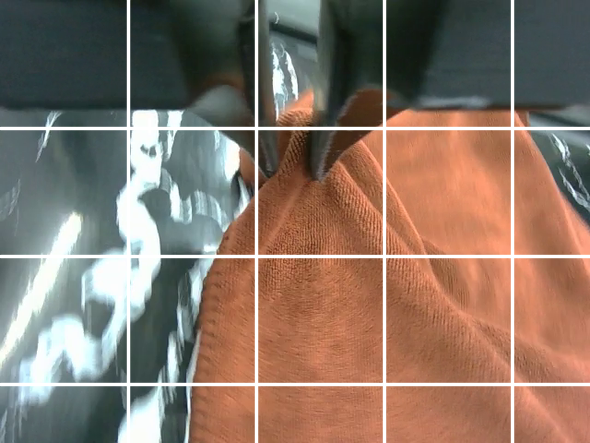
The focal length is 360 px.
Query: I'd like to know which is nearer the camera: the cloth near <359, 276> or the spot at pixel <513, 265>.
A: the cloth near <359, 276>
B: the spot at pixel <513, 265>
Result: A
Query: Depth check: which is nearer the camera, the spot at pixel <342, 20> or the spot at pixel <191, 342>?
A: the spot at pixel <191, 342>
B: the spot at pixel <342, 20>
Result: B
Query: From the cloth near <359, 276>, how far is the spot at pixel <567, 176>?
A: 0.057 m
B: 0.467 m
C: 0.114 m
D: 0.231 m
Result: D
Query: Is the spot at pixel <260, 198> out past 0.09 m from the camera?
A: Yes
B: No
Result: A
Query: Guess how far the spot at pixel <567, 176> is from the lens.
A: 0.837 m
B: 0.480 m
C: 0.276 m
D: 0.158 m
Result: C
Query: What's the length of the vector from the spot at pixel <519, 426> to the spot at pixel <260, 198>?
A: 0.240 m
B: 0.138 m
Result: B
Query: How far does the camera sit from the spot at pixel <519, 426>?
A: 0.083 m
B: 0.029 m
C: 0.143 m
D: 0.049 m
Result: C
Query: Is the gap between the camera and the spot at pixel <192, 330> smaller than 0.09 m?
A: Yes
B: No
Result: B
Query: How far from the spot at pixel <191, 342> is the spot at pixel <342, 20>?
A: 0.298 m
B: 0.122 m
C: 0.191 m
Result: B
